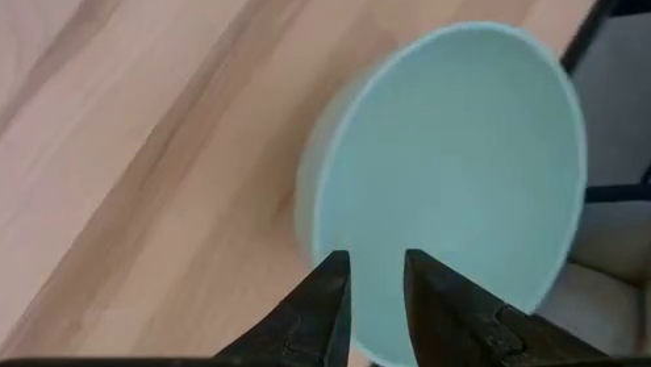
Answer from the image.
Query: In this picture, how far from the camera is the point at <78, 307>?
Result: 187 millimetres
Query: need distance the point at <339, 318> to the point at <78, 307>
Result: 160 millimetres
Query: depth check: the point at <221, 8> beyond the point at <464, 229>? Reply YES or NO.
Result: NO
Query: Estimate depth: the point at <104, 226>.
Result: 186 millimetres
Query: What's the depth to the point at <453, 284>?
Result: 81 millimetres
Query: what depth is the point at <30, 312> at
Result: 179 millimetres
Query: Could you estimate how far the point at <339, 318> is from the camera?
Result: 75 millimetres
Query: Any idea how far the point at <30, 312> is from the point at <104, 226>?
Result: 45 millimetres
